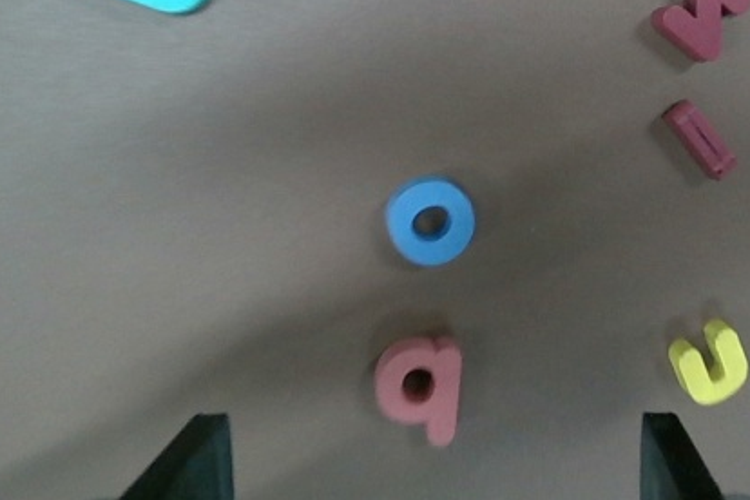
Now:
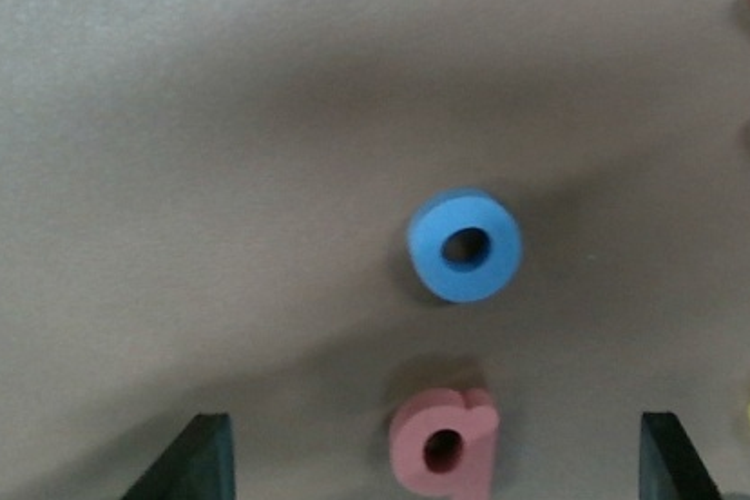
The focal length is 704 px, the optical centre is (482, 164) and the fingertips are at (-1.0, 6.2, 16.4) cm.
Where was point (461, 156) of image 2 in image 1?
[425, 150]
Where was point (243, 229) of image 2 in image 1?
[255, 211]
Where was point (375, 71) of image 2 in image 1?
[357, 85]
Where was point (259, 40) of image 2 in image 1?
[267, 64]
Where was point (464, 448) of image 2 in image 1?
[435, 383]
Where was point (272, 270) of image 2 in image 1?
[278, 244]
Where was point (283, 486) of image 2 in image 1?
[285, 421]
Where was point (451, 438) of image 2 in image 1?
[424, 375]
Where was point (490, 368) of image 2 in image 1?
[454, 318]
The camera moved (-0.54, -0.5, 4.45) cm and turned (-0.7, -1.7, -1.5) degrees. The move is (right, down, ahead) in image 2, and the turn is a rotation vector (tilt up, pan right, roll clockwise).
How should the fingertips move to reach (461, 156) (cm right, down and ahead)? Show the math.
In image 1: (425, 150)
Lens distortion: small, but the parallax is too slight for a reliable depth
Depth ≈ 16.1 cm
Right of the camera = (x - centre x) × depth / focal length = (461 - 482) × 16.1 / 704 = -0.5 cm
Down from the camera = (y - centre y) × depth / focal length = (156 - 164) × 16.1 / 704 = -0.2 cm
From the fingertips = (right, down, depth) - fingertips = (-0.5, -0.2, 16.1) - (-1.0, 6.2, 16.4) = (0.5, -6.4, -0.3) cm
Is that point where the fingertips would close? no
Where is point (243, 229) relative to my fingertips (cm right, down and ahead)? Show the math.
In image 1: (255, 211)
Lens distortion: small
Without the rotation = (255, 211) rotated by (0.7, 1.7, 1.5) degrees = (277, 196)
Disparity in x = 277 - 243 = 34 px
Pixels from centre = 277 - 482 = -205 px
Depth = (focal length × move right - pixels from centre × move ahead) / disparity = (704 × (-0.54) - (-205) × 4.45) / 34 = (-380.16 - (-912.25)) / 34 = 532.09 / 34 = 15.6 cm
Right of the camera = (x - centre x) × depth / focal length = (243 - 482) × 15.6 / 704 = -5.3 cm
Down from the camera = (y - centre y) × depth / focal length = (229 - 164) × 15.6 / 704 = 1.4 cm
From the fingertips = (right, down, depth) - fingertips = (-5.3, 1.4, 15.6) - (-1.0, 6.2, 16.4) = (-4.3, -4.8, -0.8) cm
Is that point where the fingertips would close? no
